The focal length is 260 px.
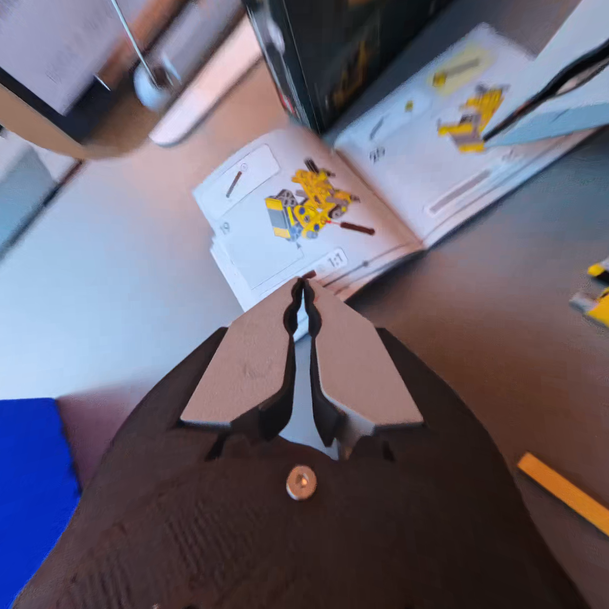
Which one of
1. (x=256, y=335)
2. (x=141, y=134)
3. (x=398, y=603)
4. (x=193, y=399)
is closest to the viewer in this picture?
(x=398, y=603)

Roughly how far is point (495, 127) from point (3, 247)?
1.516 feet

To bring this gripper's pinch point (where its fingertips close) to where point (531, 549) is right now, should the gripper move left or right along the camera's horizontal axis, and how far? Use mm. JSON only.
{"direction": "right", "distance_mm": 40}

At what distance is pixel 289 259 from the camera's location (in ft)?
0.50

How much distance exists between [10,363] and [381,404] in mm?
353

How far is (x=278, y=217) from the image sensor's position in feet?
0.51

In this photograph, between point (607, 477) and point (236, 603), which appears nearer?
point (236, 603)

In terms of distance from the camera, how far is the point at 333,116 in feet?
0.60

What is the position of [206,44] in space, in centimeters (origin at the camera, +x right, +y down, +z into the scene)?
(-5.5, -14.8, 14.5)

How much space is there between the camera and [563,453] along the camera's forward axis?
11.9cm

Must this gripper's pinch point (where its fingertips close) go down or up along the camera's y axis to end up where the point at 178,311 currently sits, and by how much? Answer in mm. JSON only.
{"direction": "down", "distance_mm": 20}

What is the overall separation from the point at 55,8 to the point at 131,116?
0.152ft

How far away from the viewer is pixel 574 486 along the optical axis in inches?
4.56

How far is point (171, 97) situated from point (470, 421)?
217 millimetres

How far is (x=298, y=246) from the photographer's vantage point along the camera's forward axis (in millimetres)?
150

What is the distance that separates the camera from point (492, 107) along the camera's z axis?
155mm

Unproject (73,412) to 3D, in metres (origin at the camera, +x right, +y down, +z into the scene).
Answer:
(-0.192, 0.090, 0.212)

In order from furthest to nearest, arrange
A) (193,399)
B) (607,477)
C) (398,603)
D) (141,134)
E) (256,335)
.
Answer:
(141,134) > (607,477) > (256,335) > (193,399) > (398,603)

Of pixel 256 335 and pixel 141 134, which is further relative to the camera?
pixel 141 134

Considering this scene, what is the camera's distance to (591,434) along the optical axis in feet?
0.39

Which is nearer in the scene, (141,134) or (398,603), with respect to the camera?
(398,603)

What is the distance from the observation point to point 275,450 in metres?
0.15

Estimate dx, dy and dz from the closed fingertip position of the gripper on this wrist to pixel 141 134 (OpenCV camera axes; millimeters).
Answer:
(-104, -94, 11)

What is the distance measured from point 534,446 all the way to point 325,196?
166 mm

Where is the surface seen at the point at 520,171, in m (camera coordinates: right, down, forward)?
(0.122, -0.075, 0.144)

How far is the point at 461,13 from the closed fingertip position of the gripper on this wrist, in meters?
0.21

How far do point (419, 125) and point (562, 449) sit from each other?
0.20m
